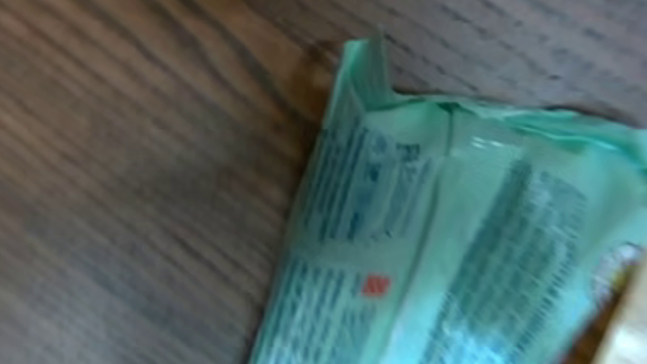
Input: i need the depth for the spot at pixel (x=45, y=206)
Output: 13.6 cm.
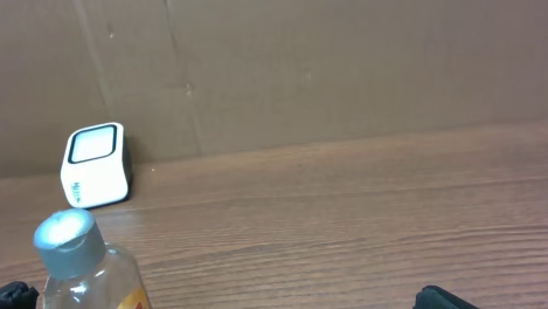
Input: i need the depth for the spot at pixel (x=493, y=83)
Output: 57.0 cm.
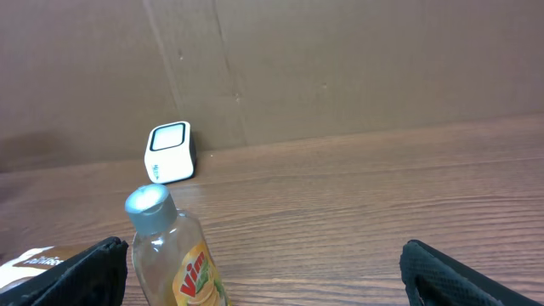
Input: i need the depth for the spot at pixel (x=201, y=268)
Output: 21.8 cm.
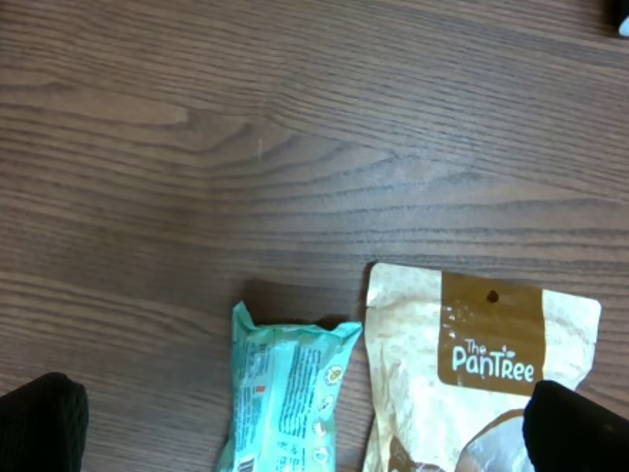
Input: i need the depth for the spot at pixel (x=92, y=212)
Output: 28.6 cm.
